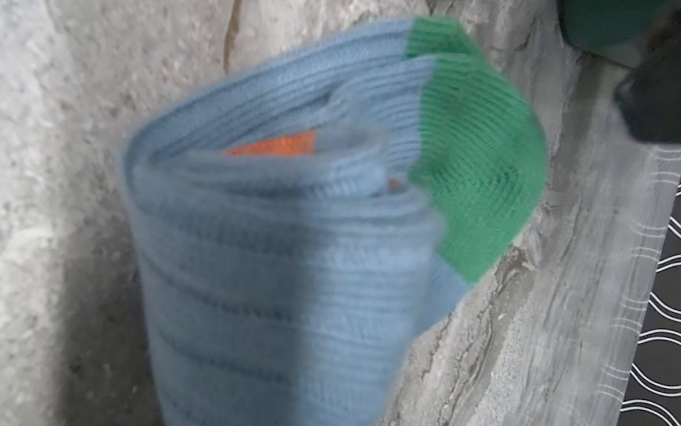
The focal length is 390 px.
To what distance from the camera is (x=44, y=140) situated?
0.204 feet

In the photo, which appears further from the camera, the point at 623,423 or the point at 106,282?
the point at 623,423

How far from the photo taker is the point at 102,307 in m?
0.073

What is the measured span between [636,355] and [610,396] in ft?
0.368

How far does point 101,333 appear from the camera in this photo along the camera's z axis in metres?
0.073

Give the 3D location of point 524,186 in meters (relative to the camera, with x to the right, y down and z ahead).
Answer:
(0.053, -0.007, 0.135)

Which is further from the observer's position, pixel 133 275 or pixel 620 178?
pixel 620 178

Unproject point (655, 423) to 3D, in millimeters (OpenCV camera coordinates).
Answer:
(352, 231, 532)

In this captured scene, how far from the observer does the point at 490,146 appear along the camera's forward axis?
0.421 ft

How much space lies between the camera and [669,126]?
10.9cm

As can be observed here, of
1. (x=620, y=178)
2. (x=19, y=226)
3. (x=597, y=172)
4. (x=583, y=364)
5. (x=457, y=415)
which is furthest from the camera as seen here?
(x=583, y=364)

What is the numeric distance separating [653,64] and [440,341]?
0.115 m

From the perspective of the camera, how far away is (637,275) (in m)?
0.440

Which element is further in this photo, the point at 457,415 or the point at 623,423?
the point at 623,423

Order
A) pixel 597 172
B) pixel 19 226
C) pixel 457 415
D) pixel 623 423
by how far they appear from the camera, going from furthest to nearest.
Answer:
pixel 623 423 → pixel 597 172 → pixel 457 415 → pixel 19 226

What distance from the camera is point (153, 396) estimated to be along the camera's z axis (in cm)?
8.4

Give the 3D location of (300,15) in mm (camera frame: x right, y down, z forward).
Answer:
(-11, -46, 102)

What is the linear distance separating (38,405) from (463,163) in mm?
123

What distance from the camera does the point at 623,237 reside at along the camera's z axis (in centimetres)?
37.7

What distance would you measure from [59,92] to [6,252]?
0.095ft

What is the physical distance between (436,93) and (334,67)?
0.033 meters

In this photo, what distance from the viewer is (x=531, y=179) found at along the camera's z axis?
13.5cm

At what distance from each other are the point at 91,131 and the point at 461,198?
104mm
